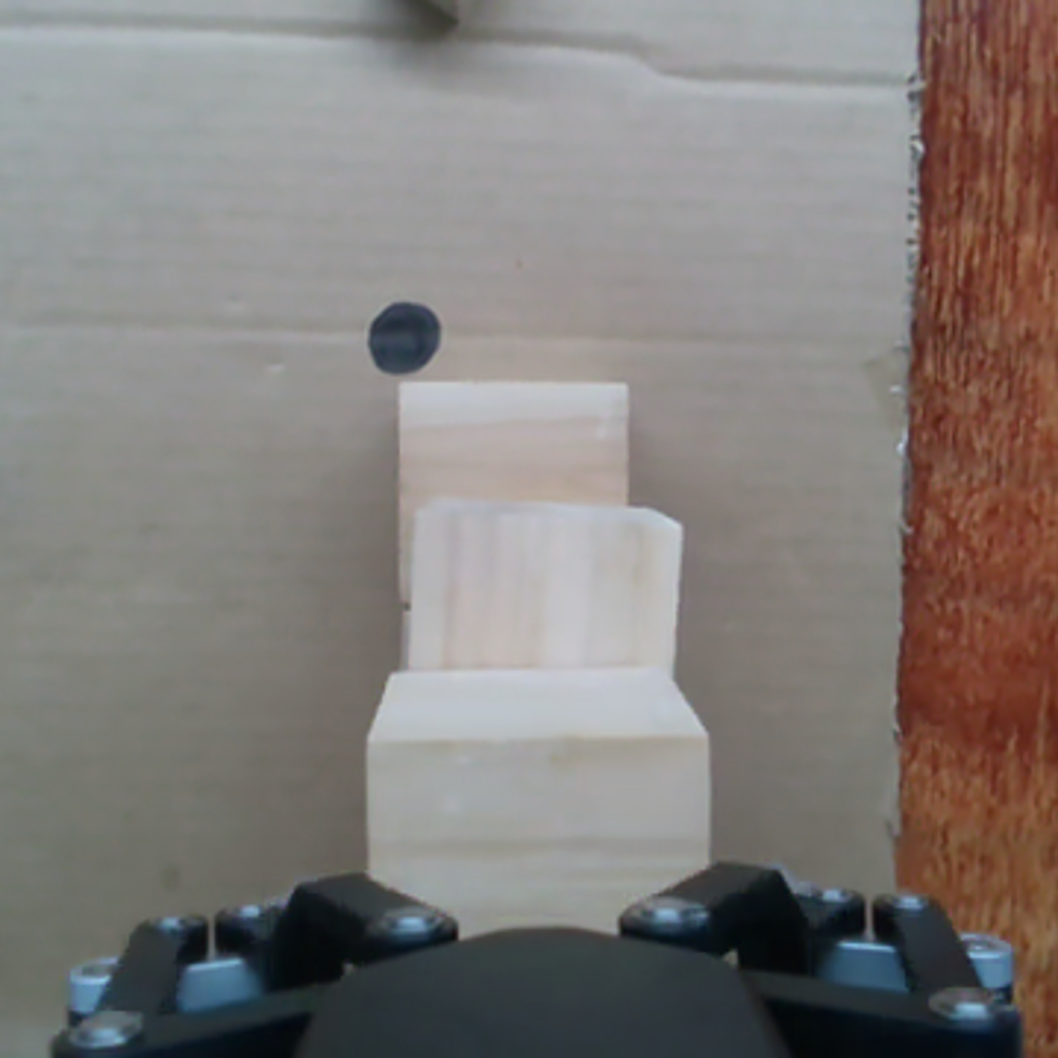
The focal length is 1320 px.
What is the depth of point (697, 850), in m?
0.234
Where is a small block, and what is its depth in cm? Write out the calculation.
Position in the image: (524, 442)
Opposite edges: (401, 490), (627, 490)
Apparent size = 627 - 401 = 226 px
True size: about 5.9 cm
Distance = focal length * true size / apparent size = 1320 * 5.9 / 226 = 34.5 cm
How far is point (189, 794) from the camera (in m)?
0.410
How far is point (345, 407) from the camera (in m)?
0.402
